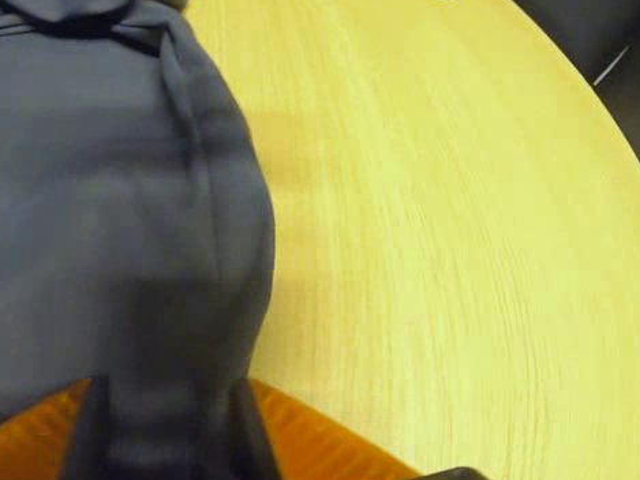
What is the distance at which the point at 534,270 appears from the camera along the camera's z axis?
20.5cm

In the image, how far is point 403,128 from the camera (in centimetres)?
23.3

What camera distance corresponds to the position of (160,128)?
7.31 inches

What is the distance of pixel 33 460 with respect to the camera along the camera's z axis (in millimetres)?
77

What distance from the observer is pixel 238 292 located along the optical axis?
0.156 metres

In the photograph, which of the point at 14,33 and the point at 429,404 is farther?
the point at 14,33

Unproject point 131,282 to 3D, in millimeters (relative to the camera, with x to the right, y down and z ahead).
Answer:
(-67, 19, 147)

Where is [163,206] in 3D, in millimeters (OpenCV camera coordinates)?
(-62, -15, 165)

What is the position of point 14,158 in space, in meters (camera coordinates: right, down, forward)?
(-0.135, -0.041, 0.158)

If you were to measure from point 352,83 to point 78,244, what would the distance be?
18.3cm

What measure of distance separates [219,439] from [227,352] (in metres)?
0.035

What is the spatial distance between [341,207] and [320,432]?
0.112 meters

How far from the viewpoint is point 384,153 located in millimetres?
219

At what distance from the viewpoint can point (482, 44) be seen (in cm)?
31.7

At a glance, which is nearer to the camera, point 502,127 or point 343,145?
point 343,145

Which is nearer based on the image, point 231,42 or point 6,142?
point 6,142

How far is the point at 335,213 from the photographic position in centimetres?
19.2

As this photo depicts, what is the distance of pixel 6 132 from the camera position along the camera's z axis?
163mm

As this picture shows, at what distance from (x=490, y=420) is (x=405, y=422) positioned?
42 millimetres

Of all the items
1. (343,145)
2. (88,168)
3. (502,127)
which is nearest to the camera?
(88,168)

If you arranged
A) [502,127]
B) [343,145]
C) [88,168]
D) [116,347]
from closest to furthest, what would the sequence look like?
[116,347] → [88,168] → [343,145] → [502,127]

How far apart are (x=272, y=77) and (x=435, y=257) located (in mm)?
140

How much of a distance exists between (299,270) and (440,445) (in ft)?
0.328
